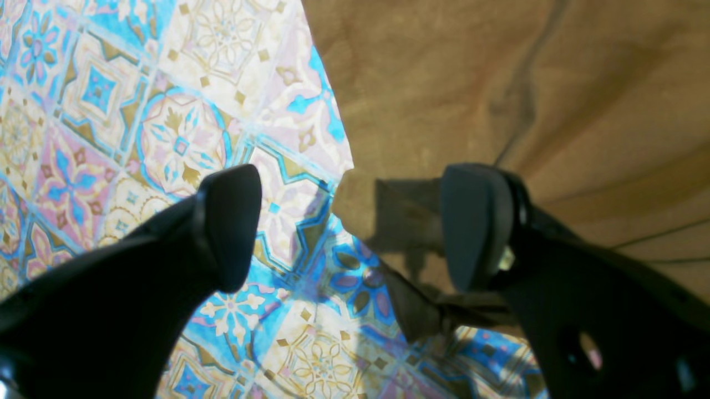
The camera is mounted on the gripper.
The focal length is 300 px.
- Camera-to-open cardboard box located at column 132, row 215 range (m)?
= open cardboard box not found
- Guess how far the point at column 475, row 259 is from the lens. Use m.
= 0.076
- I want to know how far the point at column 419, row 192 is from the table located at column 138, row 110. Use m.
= 0.232
